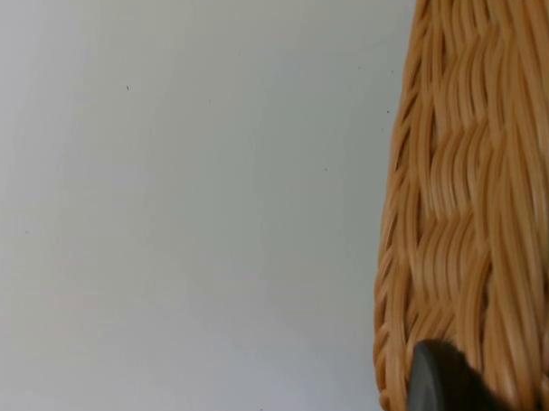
[request] what is distance of the spot at pixel (x=36, y=191) to the camera
Measure in cm. Use a full sentence.
[reply] From the lens, the spot at pixel (x=36, y=191) is about 23 cm away.
[request] Camera distance of the spot at pixel (x=145, y=105), in cm? Use a full sentence.
[reply] The spot at pixel (x=145, y=105) sits 24 cm from the camera.
[request] Say the depth of the spot at pixel (x=529, y=337). Measure in cm. Use a full sentence.
[reply] From the lens, the spot at pixel (x=529, y=337) is about 9 cm away.
[request] I need the actual distance from the spot at pixel (x=65, y=253) to the spot at pixel (x=247, y=203), not the on-screen one. Measure in cm. Use a full sentence.
[reply] The real-world distance between the spot at pixel (x=65, y=253) and the spot at pixel (x=247, y=203) is approximately 8 cm.
[request] Estimate how far from the lens the spot at pixel (x=247, y=203) is. Measure in cm. Use a full sentence.
[reply] The picture puts the spot at pixel (x=247, y=203) at a depth of 26 cm.
[request] What distance is the spot at pixel (x=191, y=357) from the camera at, in cm? Use a full sentence.
[reply] The spot at pixel (x=191, y=357) appears at a camera distance of 25 cm.
[request] Find the real distance, not the image one, between the spot at pixel (x=145, y=105) and the spot at pixel (x=190, y=59). Measure in cm. Use a full sentence.
[reply] The Euclidean distance from the spot at pixel (x=145, y=105) to the spot at pixel (x=190, y=59) measures 3 cm.
